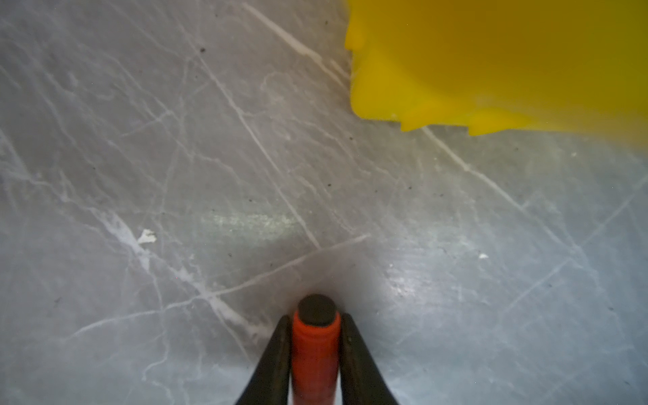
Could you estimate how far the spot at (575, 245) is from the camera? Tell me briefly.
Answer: Around 9.1 cm.
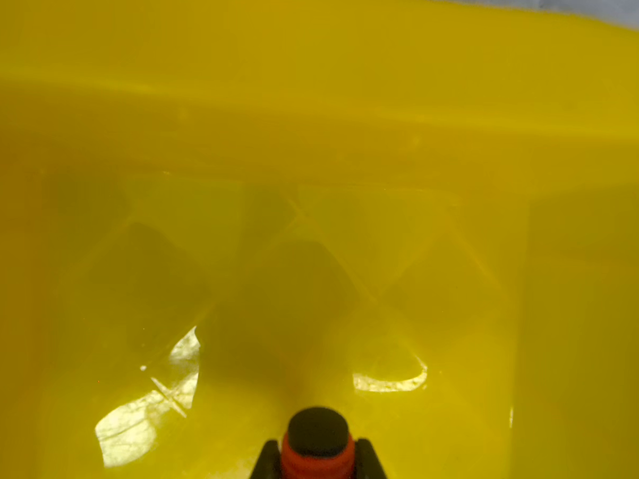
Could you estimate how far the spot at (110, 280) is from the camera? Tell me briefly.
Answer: Around 11.2 cm.
